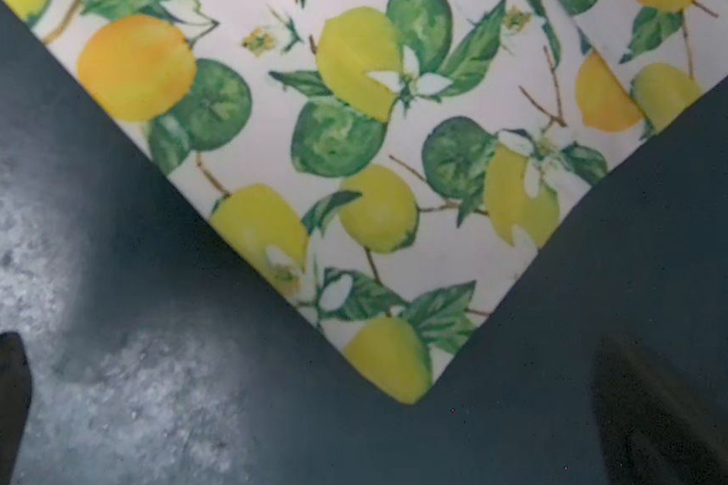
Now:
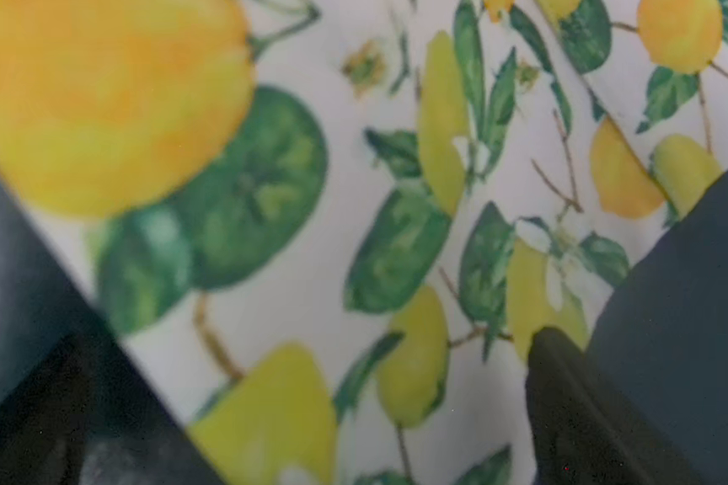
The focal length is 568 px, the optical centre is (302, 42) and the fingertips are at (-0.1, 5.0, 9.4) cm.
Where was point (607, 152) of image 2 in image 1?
[593, 79]
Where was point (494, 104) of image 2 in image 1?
[469, 46]
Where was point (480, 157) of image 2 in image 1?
[425, 84]
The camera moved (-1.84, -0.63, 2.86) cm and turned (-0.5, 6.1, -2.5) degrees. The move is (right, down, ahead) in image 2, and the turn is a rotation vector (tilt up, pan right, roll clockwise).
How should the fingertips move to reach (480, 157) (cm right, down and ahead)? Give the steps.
Same point in image 1: (425, 84)
Lens distortion: small
Corrected for the turn = (425, 84) rotated by (0.5, -6.1, 2.5) degrees = (361, 82)
Disparity in x = 361 - 480 = -119 px
Pixels from centre = 361 - 302 = 59 px
Depth = (focal length × move right - pixels from centre × move ahead) / disparity = (568 × (-1.84) - 59 × 2.86) / (-119) = (-1045.12 - 168.74) / (-119) = -1213.86 / (-119) = 10.2 cm
Right of the camera = (x - centre x) × depth / focal length = (480 - 302) × 10.2 / 568 = 3.2 cm
Down from the camera = (y - centre y) × depth / focal length = (157 - 42) × 10.2 / 568 = 2.1 cm
Offset = (right, down, depth) - fingertips = (3.2, 2.1, 10.2) - (-0.1, 5.0, 9.4) = (3.3, -2.9, 0.8) cm
Would closing now pinch that exact spot? no
